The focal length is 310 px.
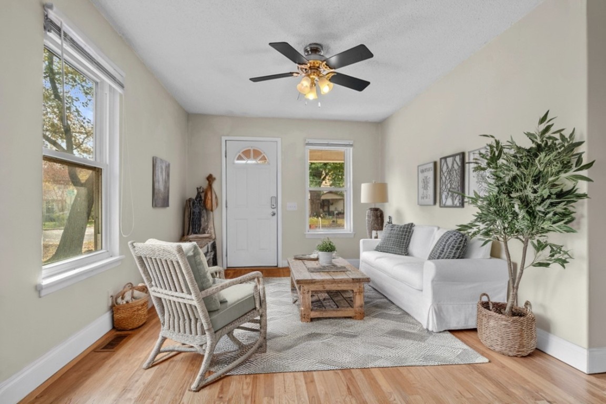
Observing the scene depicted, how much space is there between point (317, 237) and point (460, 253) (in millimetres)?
2808

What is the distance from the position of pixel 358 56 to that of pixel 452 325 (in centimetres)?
232

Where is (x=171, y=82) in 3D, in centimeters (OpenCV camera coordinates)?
(-160, -146, 378)

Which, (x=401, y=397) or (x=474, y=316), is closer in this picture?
(x=401, y=397)

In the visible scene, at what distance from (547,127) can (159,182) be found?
12.1ft

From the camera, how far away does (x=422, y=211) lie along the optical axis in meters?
4.12

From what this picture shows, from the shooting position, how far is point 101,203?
262cm

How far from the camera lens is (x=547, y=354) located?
221 centimetres

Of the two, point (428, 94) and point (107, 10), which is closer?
point (107, 10)

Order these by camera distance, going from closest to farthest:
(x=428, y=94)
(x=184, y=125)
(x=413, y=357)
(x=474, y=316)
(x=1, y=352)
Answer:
1. (x=1, y=352)
2. (x=413, y=357)
3. (x=474, y=316)
4. (x=428, y=94)
5. (x=184, y=125)

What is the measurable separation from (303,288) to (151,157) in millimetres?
2217

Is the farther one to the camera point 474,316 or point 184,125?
point 184,125

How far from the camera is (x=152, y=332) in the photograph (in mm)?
2619

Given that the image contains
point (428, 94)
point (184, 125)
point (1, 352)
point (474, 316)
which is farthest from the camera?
point (184, 125)

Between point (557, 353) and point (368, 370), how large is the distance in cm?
134

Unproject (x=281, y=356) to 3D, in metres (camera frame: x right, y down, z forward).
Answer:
(-0.15, 1.09, 2.18)

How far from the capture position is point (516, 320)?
214cm

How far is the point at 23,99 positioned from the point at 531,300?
3643 millimetres

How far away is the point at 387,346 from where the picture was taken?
233 centimetres

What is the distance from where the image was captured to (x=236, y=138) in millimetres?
5168

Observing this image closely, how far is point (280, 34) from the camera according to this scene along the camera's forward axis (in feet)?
8.84

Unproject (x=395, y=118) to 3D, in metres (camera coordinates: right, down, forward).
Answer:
(1.48, -1.33, 4.97)

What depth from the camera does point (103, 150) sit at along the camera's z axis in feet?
8.66
